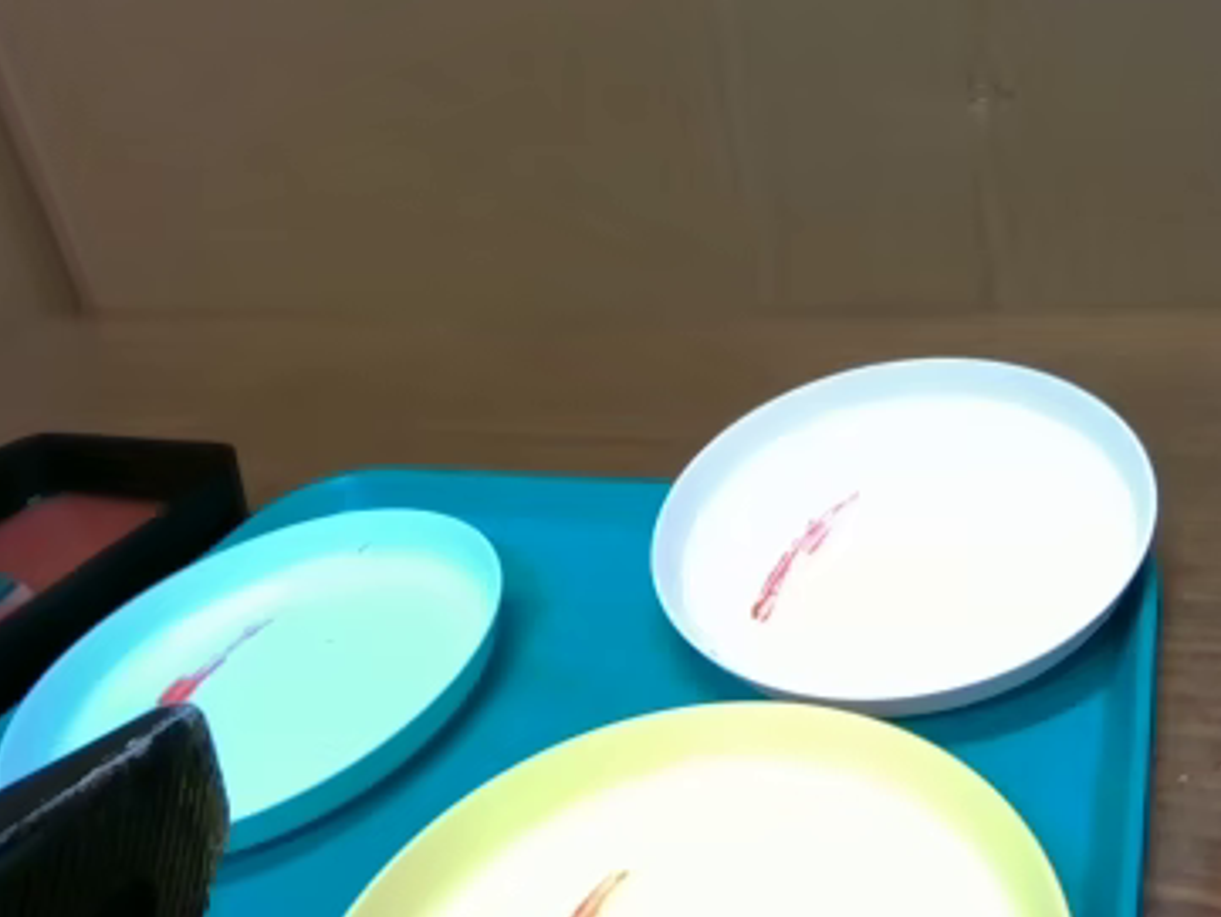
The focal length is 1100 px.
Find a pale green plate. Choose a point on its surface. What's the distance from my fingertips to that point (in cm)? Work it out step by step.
Where the fingertips would meet: at (738, 767), depth ~ 9.5 cm
Pale green plate: at (722, 861), depth ~ 30.6 cm
Forward = object depth - fingertip depth = 30.6 - 9.5 = 21.1 cm
Right of the fingertips ~ -0.5 cm
Down from the fingertips ~ 10.4 cm
Distance = sqrt(forward**2 + right**2 + down**2) = sqrt(21.1**2 + (-0.5)**2 + 10.4**2) = 23.5 cm
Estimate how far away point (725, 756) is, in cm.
33.3
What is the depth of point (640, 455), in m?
0.554
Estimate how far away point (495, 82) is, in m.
0.719
